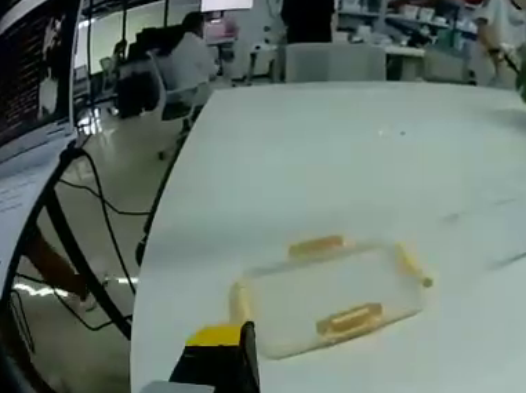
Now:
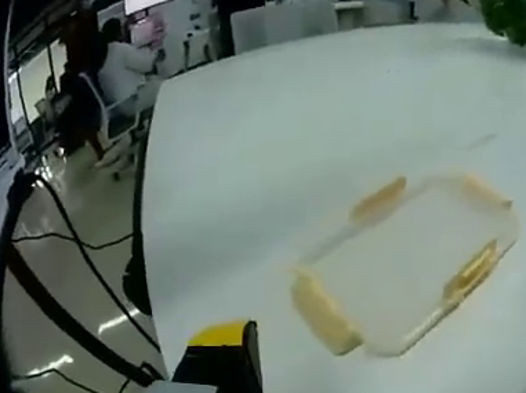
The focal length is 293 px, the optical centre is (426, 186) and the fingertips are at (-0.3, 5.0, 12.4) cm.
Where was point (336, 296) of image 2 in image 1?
[254, 307]
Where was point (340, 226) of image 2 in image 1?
[280, 259]
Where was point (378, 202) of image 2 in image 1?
[314, 248]
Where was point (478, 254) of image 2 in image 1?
[355, 308]
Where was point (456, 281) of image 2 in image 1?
[328, 324]
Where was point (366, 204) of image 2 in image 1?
[301, 247]
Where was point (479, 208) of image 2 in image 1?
[403, 278]
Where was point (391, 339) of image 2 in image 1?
[274, 347]
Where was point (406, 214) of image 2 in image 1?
[341, 264]
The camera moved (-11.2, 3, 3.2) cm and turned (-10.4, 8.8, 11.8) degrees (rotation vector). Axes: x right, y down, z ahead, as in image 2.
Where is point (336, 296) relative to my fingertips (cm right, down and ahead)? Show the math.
Match in image 1: (254, 307)
Lens distortion: too large to triangulate
Estimated depth ≈ 19.3 cm
Right of the camera ≈ -6.4 cm
Down from the camera ≈ 7.9 cm
From the fingertips = (right, down, depth) − fingertips = (-6.4, 7.9, 19.3) − (-0.3, 5.0, 12.4) = (-6.1, 2.9, 6.9) cm
Between the fingers? no
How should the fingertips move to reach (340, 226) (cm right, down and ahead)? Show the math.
Match in image 1: (280, 259)
Lens distortion: too large to triangulate
Estimated depth ≈ 24.7 cm
Right of the camera ≈ -7.5 cm
Down from the camera ≈ 3.5 cm
From the fingertips = (right, down, depth) − fingertips = (-7.5, 3.5, 24.7) − (-0.3, 5.0, 12.4) = (-7.2, -1.5, 12.3) cm
Between the fingers? no
